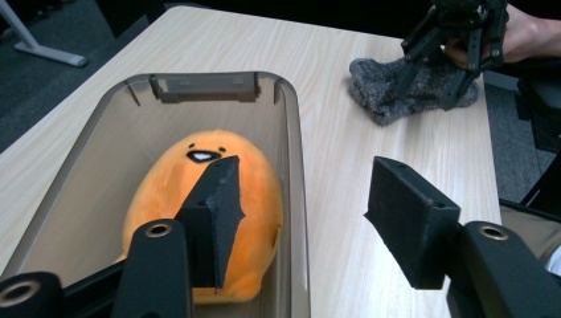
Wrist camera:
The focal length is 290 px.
[request] Give me the depth of the spot at (551, 143).
[reply] roughly 46.5 inches
[request] Tell me if the spot at (345, 119) is beyond 10 inches from the camera. Return a boolean.
[reply] true
[request] Using depth, how far is the spot at (551, 143) from the spot at (410, 212)?
[reply] roughly 61.0 inches
[request] How far is the spot at (345, 119) located from the spot at (502, 207)?
[reply] roughly 11.3 inches
[request] Can you tell me whether the spot at (410, 212) or the spot at (524, 56) is closer to the camera?
[reply] the spot at (410, 212)
[request] Estimate the distance between the camera and the spot at (560, 137).
[reply] roughly 47.0 inches
